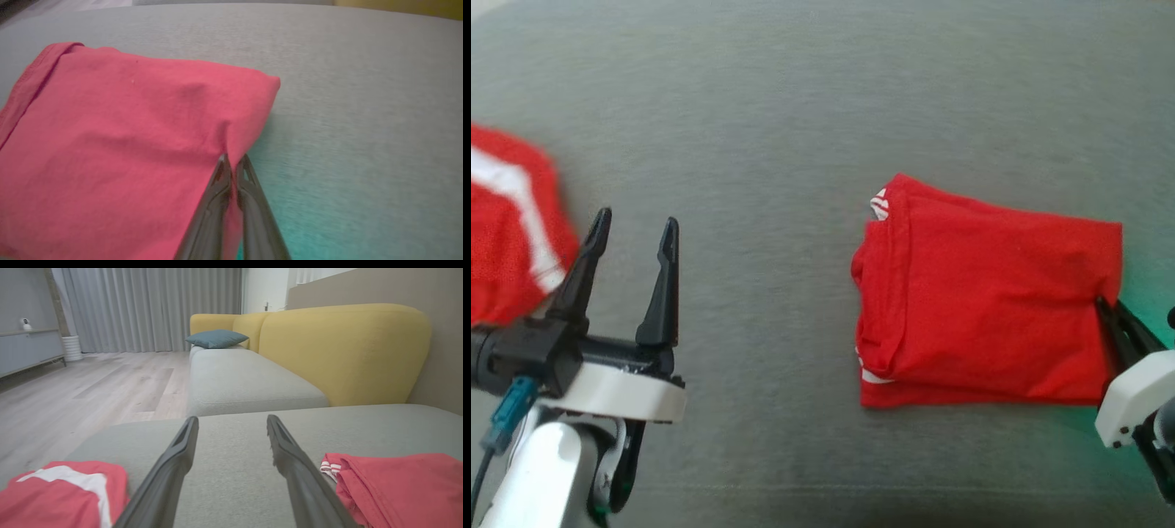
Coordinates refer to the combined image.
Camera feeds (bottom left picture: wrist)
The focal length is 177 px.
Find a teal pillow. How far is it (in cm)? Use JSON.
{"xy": [216, 338], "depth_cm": 164.1}
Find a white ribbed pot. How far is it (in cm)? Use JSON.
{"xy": [71, 347], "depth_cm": 251.1}
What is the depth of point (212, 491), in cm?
24.8
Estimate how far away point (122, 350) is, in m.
3.369
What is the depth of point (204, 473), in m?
0.276
